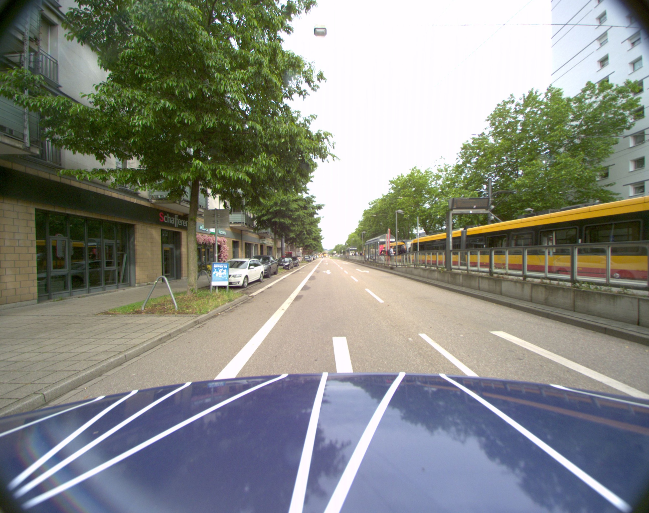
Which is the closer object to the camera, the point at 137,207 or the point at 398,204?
the point at 137,207

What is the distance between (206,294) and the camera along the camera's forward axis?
9856mm

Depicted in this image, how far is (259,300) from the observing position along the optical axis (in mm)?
9063

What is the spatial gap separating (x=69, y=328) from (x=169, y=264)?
414 inches

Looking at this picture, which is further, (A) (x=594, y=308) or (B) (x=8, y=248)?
(B) (x=8, y=248)

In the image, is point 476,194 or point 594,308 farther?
point 476,194

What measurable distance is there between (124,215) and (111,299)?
373 centimetres

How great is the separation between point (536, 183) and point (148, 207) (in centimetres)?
3472

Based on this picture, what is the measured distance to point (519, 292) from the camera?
6.21 meters

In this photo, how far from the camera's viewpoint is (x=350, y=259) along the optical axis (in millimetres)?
53680

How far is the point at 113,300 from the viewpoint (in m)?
8.44

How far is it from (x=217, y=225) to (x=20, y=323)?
5.42 m

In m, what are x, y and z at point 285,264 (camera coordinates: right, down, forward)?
(-4.53, 0.59, 25.49)

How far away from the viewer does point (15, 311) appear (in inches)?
258

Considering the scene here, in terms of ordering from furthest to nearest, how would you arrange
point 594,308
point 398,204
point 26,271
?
1. point 398,204
2. point 26,271
3. point 594,308

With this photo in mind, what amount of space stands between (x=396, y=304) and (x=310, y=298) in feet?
11.2

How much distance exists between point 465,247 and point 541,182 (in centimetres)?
1494

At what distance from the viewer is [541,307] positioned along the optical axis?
5.55 m

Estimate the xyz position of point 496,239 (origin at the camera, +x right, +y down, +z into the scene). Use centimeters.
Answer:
(1344, -157, 1796)

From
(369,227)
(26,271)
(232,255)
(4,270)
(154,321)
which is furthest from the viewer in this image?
(369,227)

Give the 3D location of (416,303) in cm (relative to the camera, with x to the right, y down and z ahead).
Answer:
(302, 147, 760)

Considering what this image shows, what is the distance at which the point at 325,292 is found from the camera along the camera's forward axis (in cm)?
1042

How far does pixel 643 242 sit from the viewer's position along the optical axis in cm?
803
